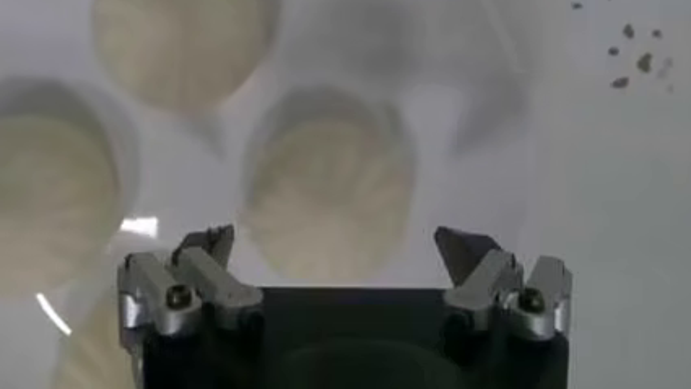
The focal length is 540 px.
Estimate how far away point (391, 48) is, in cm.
27.3
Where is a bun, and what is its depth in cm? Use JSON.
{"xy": [325, 183], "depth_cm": 27.3}
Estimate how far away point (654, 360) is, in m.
0.292
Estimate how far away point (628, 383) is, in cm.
29.1
